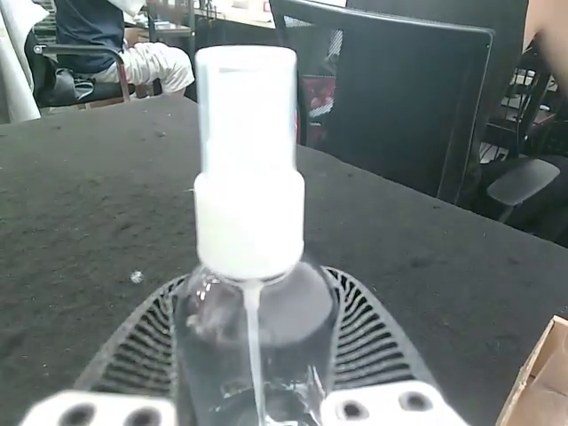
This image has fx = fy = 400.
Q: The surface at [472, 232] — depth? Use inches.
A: Roughly 16.0 inches from the viewpoint.
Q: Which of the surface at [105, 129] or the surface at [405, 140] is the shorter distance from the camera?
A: The surface at [105, 129] is nearer.
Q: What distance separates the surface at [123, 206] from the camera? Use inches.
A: The depth is 16.5 inches.
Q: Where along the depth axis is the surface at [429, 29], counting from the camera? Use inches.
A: 25.7 inches, roughly.
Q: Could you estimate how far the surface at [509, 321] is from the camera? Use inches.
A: Its depth is about 12.1 inches.
